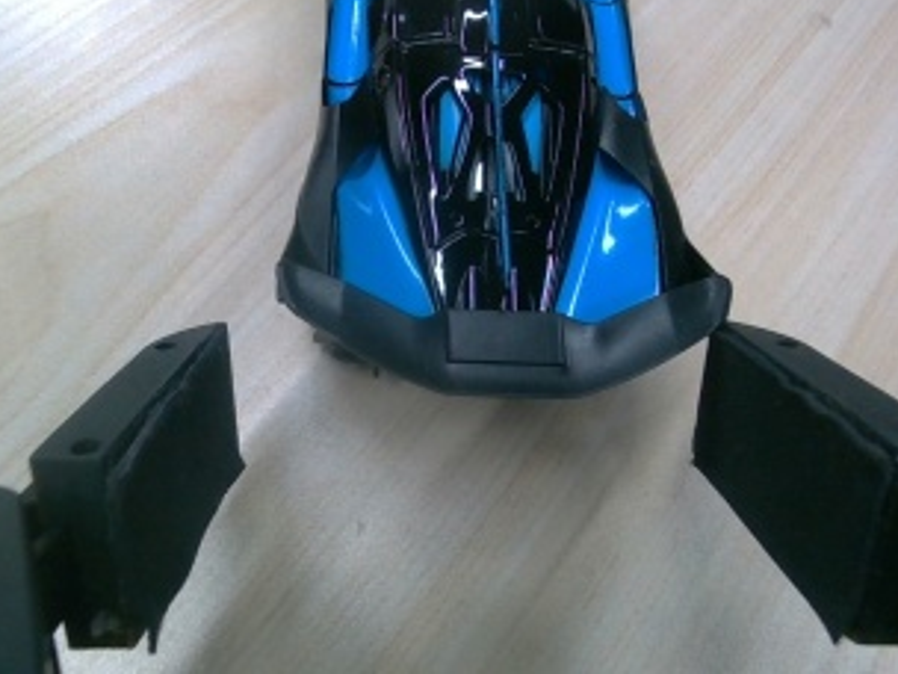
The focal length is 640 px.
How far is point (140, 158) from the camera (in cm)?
14.2
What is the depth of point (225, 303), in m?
0.129
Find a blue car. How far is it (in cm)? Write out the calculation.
Position in the image: (494, 264)
Opposite edges: (305, 180), (663, 180)
Size in the image = 663 - 305 = 358 px
Physical size ~ 6.2 cm
Distance from the camera = focal length * physical size / size in the image = 640 * 6.2 / 358 = 11.1 cm
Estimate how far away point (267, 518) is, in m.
0.113
